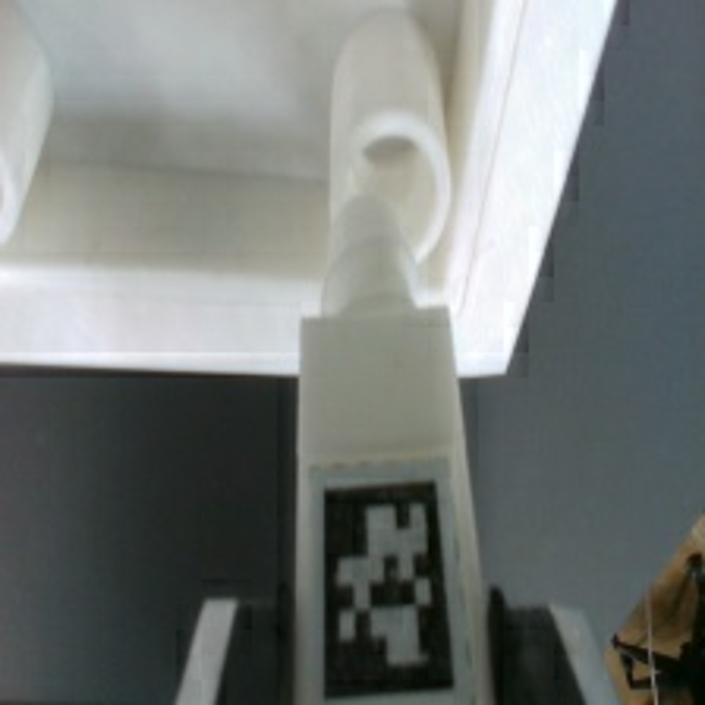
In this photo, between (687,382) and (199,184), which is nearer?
(199,184)

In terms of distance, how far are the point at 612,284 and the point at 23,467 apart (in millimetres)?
269

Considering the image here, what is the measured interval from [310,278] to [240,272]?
0.02m

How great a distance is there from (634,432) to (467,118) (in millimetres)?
166

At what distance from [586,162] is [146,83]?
14.1 cm

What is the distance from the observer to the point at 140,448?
0.774 feet

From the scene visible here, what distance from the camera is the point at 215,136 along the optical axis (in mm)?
154

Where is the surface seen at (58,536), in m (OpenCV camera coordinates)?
(-0.162, 0.058, 0.271)

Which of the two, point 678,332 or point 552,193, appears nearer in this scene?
point 552,193

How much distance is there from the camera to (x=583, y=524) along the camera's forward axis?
283 millimetres

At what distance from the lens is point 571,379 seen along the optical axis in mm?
222

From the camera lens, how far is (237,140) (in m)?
0.15

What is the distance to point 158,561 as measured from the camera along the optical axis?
287mm

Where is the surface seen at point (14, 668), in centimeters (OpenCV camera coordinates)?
(-24.5, 12.9, 35.4)

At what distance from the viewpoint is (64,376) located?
0.21 meters

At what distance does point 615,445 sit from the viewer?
0.25 meters

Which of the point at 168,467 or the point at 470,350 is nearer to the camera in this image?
the point at 470,350

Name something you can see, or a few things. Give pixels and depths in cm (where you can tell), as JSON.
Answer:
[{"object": "tabletop", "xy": [190, 300], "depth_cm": 14.9}, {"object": "leg", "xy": [385, 473]}]
